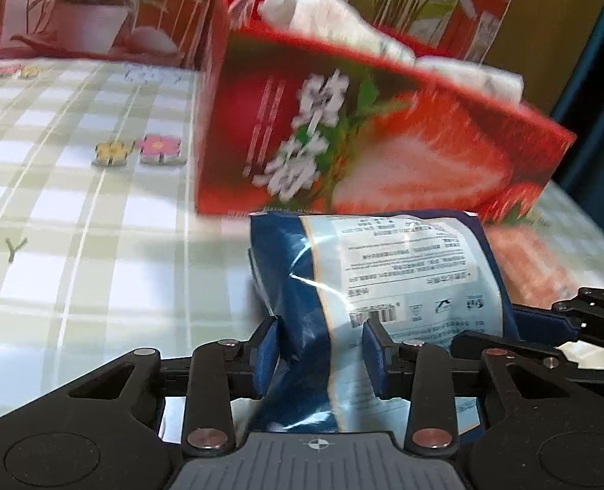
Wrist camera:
(1) Tell me if the point at (243, 211) is nearer to the camera than 60 cm.
Solution: yes
(2) Tell me if the point at (409, 139) is nearer to the camera than 40 cm.
Solution: yes
(3) Tell me if the point at (307, 119) is nearer to the camera than 50 cm.
Solution: yes
